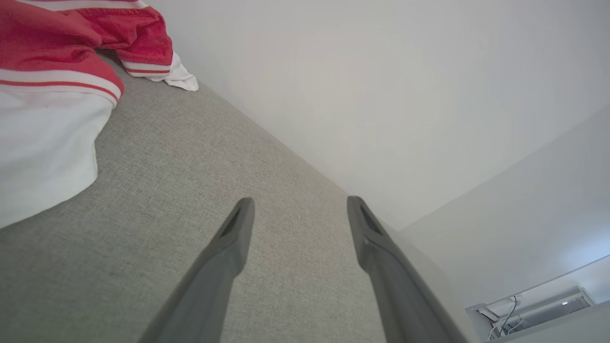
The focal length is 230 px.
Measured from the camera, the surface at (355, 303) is 0.261 meters away.
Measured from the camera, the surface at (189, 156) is 0.232 meters away.
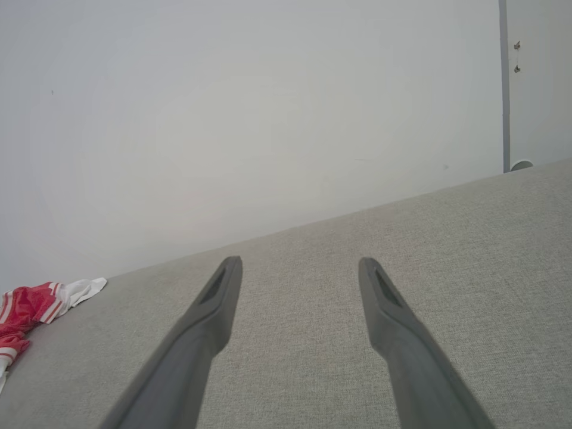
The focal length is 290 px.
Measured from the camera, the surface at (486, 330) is 0.201 meters away.
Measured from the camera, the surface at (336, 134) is 0.539 meters away.
